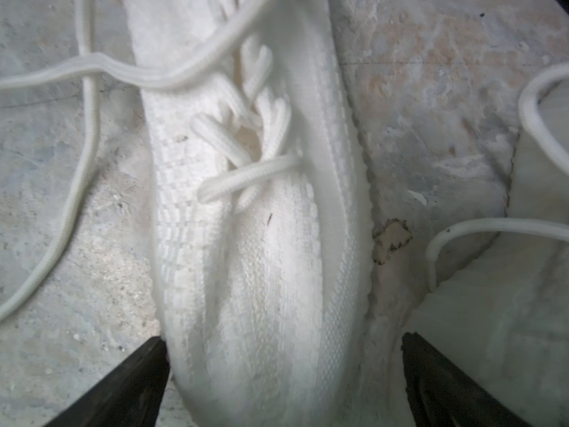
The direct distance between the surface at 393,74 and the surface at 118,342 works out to 7.3 in.
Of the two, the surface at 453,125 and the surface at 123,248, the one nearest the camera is the surface at 123,248.
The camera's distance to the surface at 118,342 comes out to 4.0 in.
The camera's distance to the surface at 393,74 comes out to 5.4 in.
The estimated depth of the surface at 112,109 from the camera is 4.3 in.
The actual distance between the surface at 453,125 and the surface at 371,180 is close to 2.3 in.
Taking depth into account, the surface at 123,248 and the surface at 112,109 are 2.4 in apart.
